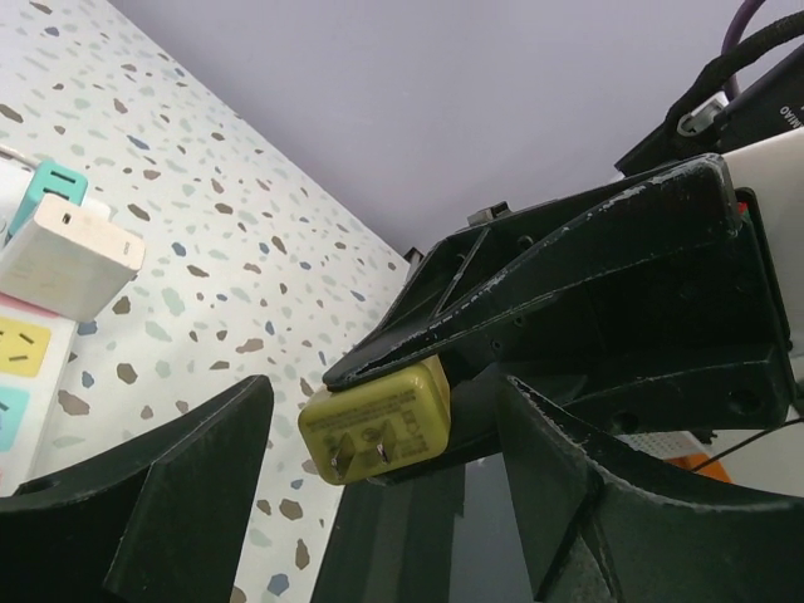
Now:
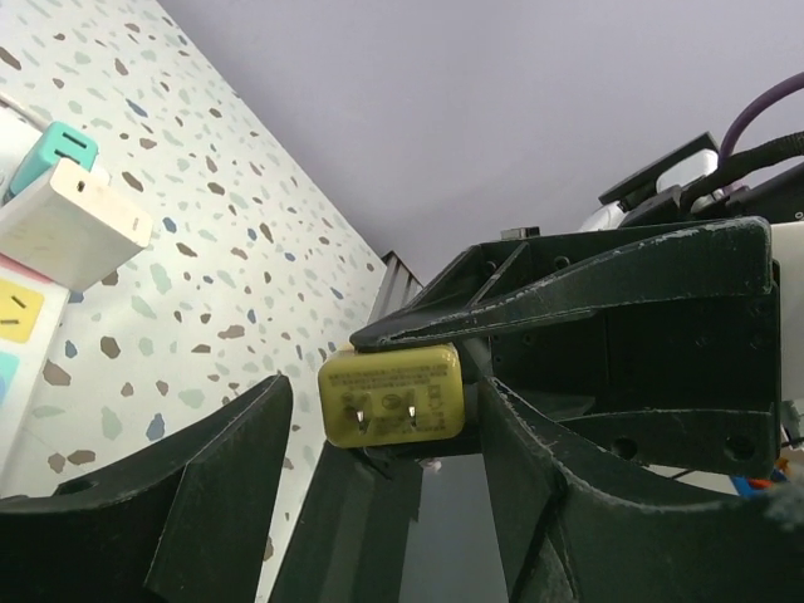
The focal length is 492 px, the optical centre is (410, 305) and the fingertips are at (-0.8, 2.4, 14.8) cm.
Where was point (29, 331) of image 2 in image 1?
[38, 365]
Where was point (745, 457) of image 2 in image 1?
[753, 409]
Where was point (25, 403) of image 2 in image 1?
[38, 435]
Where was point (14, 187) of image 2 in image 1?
[12, 229]
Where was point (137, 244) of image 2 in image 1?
[129, 267]
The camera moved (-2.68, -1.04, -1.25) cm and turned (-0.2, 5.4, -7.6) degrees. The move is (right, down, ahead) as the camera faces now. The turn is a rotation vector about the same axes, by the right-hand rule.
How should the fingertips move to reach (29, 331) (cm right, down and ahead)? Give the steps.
Same point in image 1: (38, 365)
Lens distortion: small
With the camera's turn undone = (38, 365) rotated by (0.2, -5.4, 7.6) degrees = (-46, 311)
Parallax in x = -46 − 29 = -75 px
Pixels from centre = -46 − 410 = -456 px
Depth = (focal length × move right − pixels from centre × move ahead) / parallax = (492 × (-2.68) − (-456) × (-1.25)) / (-75) = (-1318.56 − 570) / (-75) = -1888.56 / (-75) = 25.2 cm
Right of the camera ≈ -19.8 cm
Down from the camera ≈ 1.3 cm
From the fingertips = (right, down, depth) − fingertips = (-19.8, 1.3, 25.2) − (-0.8, 2.4, 14.8) = (-19.0, -1.1, 10.4) cm
If I closed now, would that point be between the fingertips? no
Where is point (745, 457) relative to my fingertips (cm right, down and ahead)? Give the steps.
Same point in image 1: (753, 409)
Lens distortion: small
With the camera's turn undone = (753, 409) rotated by (0.2, -5.4, 7.6) degrees = (673, 440)
Parallax in x = 673 − 745 = -72 px
Pixels from centre = 673 − 410 = 263 px
Depth = (focal length × move right − pixels from centre × move ahead) / parallax = (492 × (-2.68) − 263 × (-1.25)) / (-72) = (-1318.56 − (-328.75)) / (-72) = -989.81 / (-72) = 13.7 cm
Right of the camera ≈ 9.5 cm
Down from the camera ≈ 4.3 cm
From the fingertips = (right, down, depth) − fingertips = (9.5, 4.3, 13.7) − (-0.8, 2.4, 14.8) = (10.3, 1.9, -1.1) cm
If I closed now, would that point be between the fingertips? no
